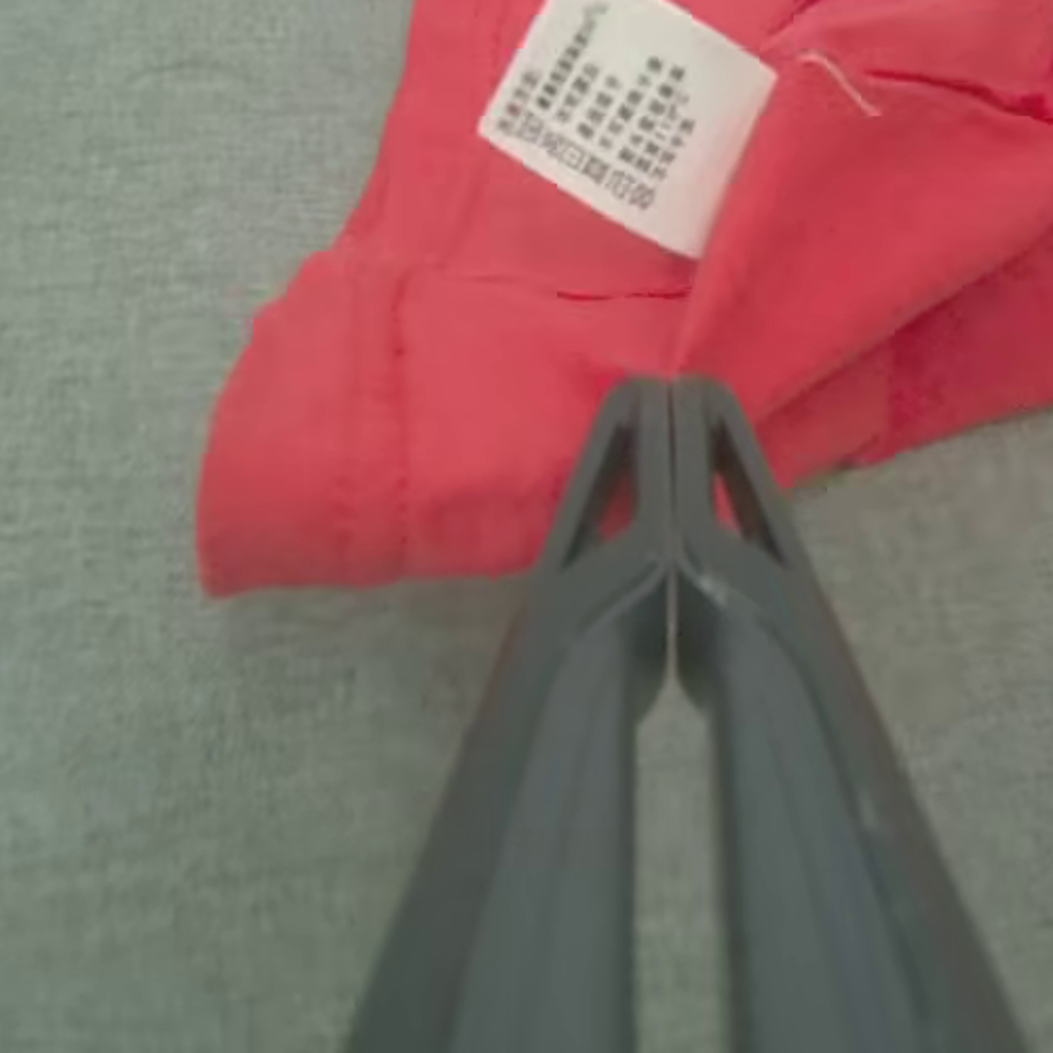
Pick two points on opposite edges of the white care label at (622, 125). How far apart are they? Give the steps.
Physical size ≈ 2.8 cm
Endpoints: (578, 199), (687, 16)
Size in pixels = √((687 − 578)² + (199 − 16)²) = 213 px
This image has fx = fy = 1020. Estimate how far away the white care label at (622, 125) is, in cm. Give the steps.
Depth = focal length × physical size / size in pixels = 1020 × 2.8 / 213 = 13.4 cm
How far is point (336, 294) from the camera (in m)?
0.137
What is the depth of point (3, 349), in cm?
15.5
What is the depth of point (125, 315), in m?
0.162
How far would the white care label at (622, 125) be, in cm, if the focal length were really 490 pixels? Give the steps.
Depth = focal length × physical size / size in pixels = 490 × 2.8 / 213 = 6.4 cm
